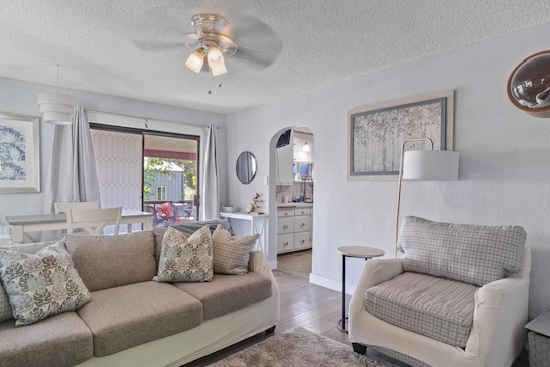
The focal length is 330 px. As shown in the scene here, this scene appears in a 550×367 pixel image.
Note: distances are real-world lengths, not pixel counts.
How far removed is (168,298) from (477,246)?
216 cm

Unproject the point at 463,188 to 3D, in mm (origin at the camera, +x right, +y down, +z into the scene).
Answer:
(1608, 42, 2791)

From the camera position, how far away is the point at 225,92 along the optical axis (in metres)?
4.20

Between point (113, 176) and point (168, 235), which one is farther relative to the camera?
point (113, 176)

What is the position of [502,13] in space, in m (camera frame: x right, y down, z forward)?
(1.55, -1.15, 2.28)

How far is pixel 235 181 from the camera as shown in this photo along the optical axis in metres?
5.42

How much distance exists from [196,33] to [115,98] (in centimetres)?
259

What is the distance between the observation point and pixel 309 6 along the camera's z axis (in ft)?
7.15

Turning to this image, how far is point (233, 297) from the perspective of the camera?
234 cm

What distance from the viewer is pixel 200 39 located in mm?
2442

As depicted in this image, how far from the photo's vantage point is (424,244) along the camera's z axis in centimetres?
252

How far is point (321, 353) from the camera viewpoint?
232 centimetres

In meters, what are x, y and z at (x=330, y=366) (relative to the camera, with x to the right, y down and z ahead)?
(0.38, 1.23, 2.16)

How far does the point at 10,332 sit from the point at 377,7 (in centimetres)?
284

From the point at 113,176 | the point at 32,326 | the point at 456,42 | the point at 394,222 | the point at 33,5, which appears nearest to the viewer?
the point at 32,326

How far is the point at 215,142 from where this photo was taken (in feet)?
17.7

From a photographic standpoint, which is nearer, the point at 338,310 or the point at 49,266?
the point at 49,266

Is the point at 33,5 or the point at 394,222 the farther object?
the point at 394,222

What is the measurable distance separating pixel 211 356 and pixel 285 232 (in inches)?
133

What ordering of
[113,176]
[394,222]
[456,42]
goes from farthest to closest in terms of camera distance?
[113,176]
[394,222]
[456,42]

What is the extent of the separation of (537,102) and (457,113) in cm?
56

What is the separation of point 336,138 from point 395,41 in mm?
1298

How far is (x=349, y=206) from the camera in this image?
3.68 metres
